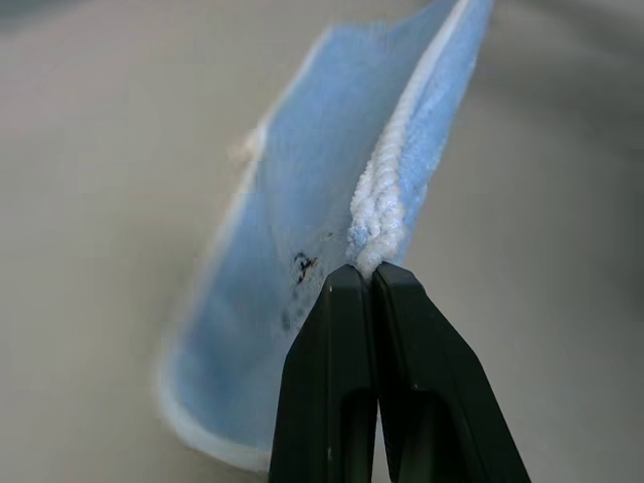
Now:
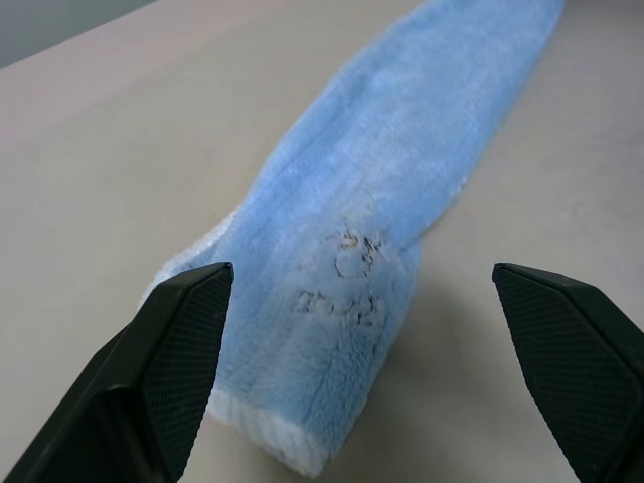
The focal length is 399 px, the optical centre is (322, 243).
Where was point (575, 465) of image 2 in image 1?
on the gripper
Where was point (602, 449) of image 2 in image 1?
on the gripper
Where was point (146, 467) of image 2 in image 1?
on the gripper
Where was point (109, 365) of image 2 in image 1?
on the gripper
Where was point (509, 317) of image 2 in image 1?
on the gripper
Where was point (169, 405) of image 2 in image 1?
on the gripper
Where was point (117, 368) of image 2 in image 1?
on the gripper
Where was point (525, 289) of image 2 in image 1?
on the gripper
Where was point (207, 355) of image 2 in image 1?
on the gripper
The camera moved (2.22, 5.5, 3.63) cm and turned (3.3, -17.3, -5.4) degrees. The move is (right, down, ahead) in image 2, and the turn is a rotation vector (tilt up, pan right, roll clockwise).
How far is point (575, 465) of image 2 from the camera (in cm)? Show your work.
In image 1: it moves with the camera, so can't triangulate
Estimated depth ≈ 7.1 cm
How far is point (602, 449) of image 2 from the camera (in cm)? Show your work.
In image 1: it moves with the camera, so can't triangulate
Estimated depth ≈ 6.6 cm
